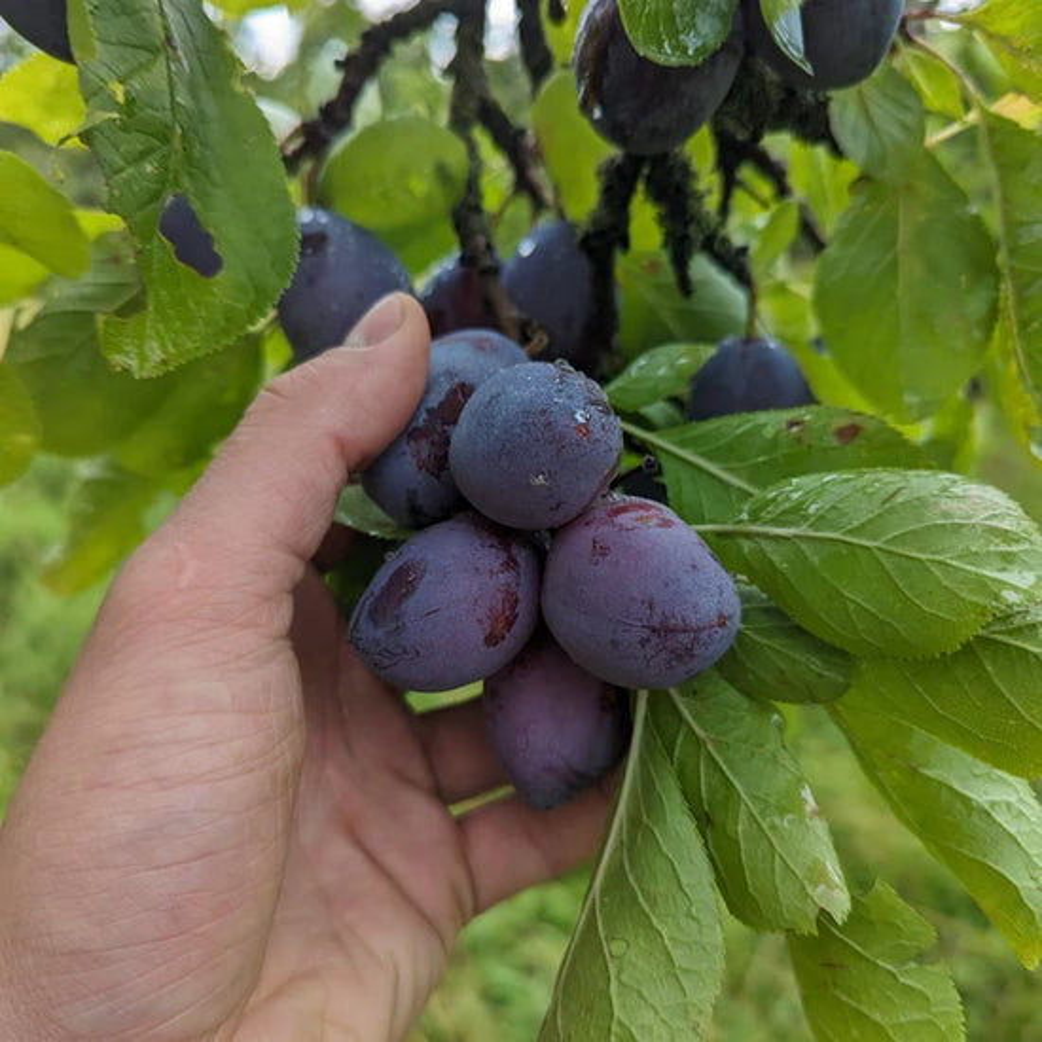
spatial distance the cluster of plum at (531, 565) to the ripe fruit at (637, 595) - 28 mm
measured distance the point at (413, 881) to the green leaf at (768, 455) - 165 mm
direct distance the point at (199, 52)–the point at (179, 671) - 130 mm
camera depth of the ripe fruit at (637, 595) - 290 mm
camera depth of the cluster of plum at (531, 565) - 309 mm
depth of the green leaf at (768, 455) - 336 mm
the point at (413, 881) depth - 417 mm
